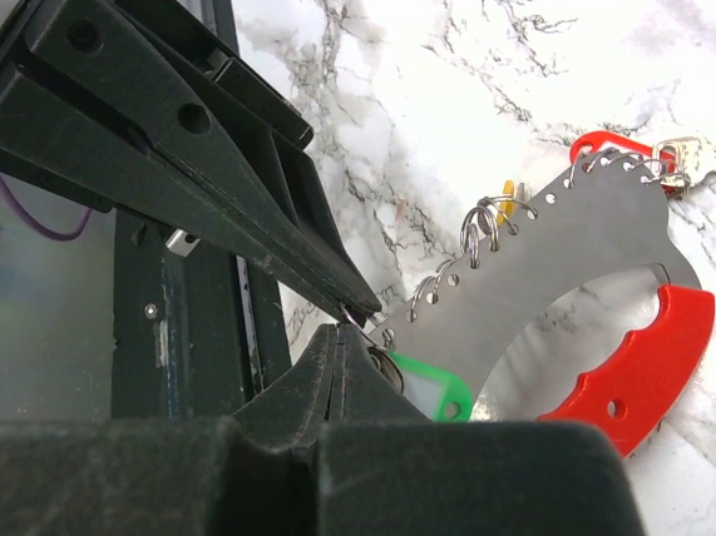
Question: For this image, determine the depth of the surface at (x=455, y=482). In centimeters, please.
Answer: 3.2 centimeters.

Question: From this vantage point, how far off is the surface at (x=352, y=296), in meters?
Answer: 0.159 meters.

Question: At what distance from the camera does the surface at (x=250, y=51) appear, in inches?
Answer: 16.8 inches.

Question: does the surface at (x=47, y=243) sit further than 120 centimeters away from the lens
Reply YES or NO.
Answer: NO.

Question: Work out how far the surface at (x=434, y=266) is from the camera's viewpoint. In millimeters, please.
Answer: 253 millimeters.

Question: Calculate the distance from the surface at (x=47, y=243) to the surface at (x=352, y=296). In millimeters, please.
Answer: 476 millimeters.

